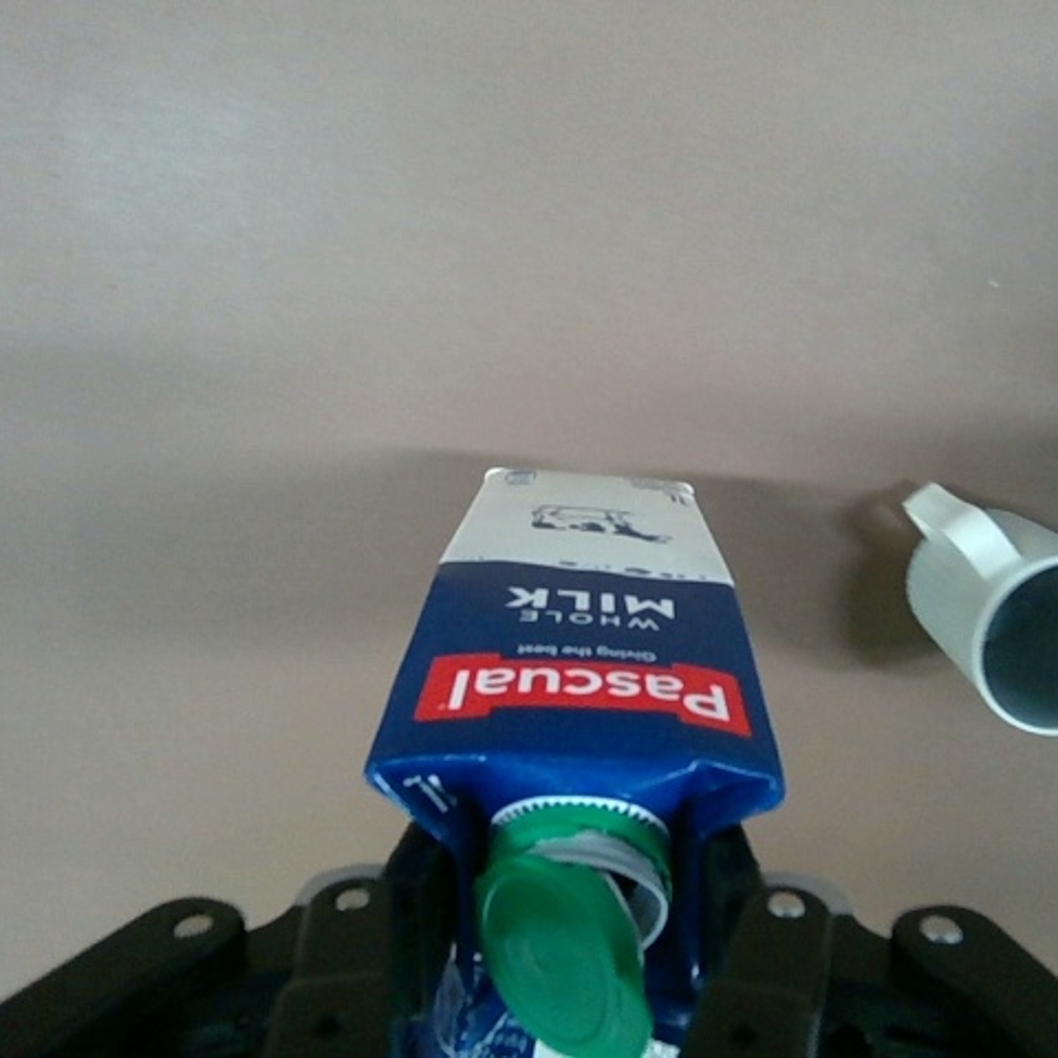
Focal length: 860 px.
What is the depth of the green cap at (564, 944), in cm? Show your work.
Physical span: about 2.2 cm
Opposite edges: (493, 976), (628, 916)
Span in the image = sqrt((628 - 493)^2 + (976 - 916)^2) = 148 px
Distance from the camera = focal length * physical span / span in the image = 860 * 2.2 / 148 = 12.8 cm
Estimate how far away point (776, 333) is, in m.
0.414
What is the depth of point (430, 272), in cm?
40.4
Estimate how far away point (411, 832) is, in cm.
13.9
